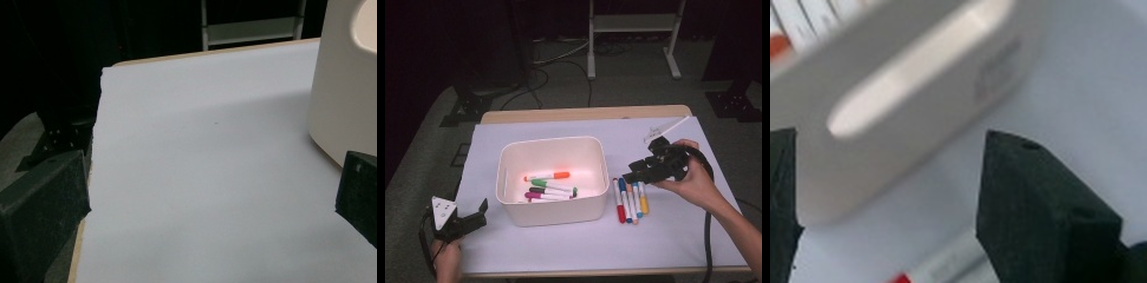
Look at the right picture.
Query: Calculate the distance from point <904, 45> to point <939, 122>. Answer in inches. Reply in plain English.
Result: A string stretched from point <904, 45> to point <939, 122> would measure 3.2 in.
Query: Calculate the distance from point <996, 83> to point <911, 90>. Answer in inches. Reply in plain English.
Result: A string stretched from point <996, 83> to point <911, 90> would measure 2.6 in.
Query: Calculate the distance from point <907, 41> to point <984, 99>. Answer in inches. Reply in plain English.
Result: A string stretched from point <907, 41> to point <984, 99> would measure 3.9 in.
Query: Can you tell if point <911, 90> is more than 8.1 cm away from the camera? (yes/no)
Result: yes
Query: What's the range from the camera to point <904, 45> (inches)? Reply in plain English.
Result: Point <904, 45> is at a depth of 6.2 in.
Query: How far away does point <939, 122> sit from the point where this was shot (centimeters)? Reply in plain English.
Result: The camera is separated from point <939, 122> by 23.5 cm.
